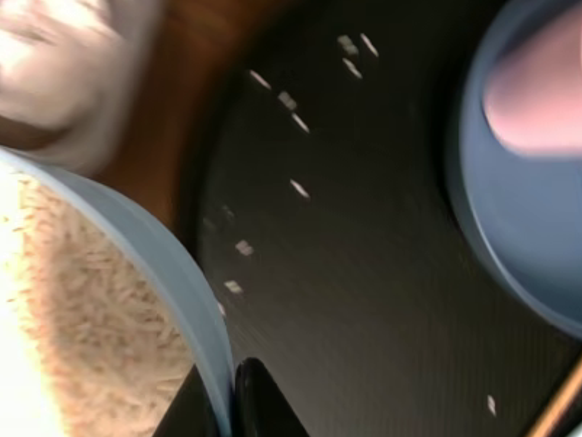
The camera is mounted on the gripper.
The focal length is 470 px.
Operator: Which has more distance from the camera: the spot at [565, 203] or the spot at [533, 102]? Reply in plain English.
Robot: Between the spot at [533, 102] and the spot at [565, 203], the object deeper in the scene is the spot at [565, 203].
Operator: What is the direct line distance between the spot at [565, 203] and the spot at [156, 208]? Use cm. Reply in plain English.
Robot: In the real scene, the spot at [565, 203] and the spot at [156, 208] are separated by 25.0 cm, point to point.
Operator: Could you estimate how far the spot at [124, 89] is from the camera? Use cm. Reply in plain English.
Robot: Relative to the camera, the spot at [124, 89] sits at a depth of 24.5 cm.
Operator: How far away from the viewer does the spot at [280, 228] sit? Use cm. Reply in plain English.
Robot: The spot at [280, 228] appears at a camera distance of 26.7 cm.
